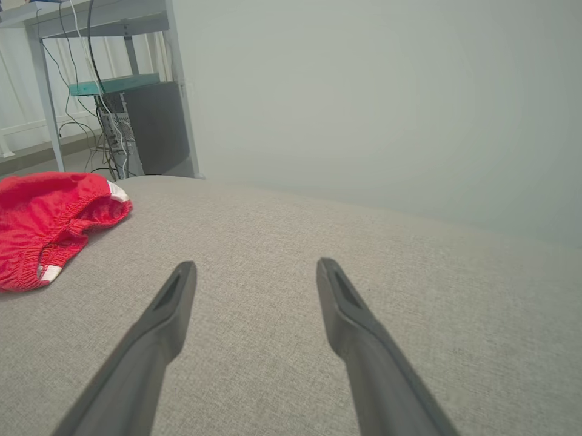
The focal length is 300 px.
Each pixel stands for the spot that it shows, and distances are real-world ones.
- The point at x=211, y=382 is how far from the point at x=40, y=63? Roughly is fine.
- 1388 mm
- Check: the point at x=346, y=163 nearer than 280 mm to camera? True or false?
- False
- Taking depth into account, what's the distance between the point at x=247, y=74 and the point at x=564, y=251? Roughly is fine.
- 631 mm
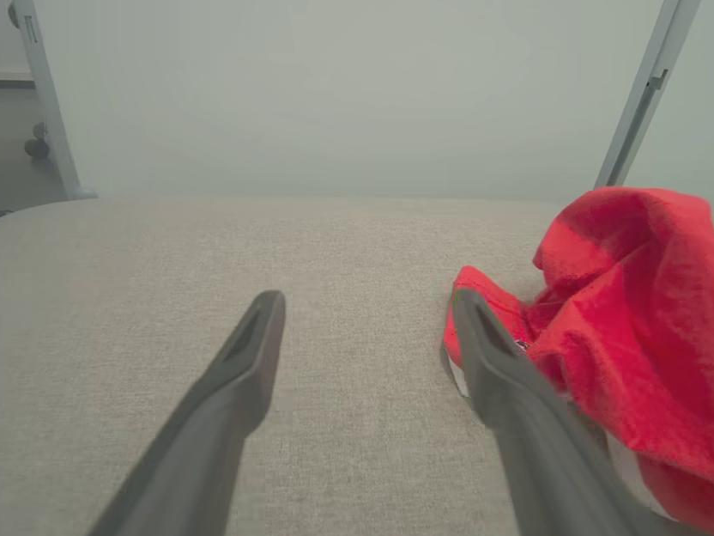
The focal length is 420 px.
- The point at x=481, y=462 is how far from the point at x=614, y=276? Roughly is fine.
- 119 mm
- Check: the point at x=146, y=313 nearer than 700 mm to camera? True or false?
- True
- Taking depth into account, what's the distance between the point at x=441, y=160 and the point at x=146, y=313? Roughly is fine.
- 581 mm
